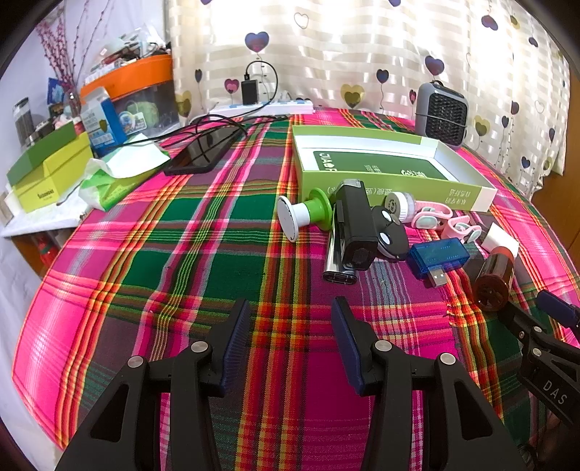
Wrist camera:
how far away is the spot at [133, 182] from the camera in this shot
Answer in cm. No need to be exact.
23 centimetres.
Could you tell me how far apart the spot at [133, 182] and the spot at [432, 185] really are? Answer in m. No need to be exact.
0.34 metres.
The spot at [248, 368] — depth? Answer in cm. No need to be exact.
10 centimetres.
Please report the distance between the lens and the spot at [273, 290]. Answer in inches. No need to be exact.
5 inches.
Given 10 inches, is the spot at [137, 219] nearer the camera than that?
Yes.
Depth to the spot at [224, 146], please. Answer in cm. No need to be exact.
29 centimetres.
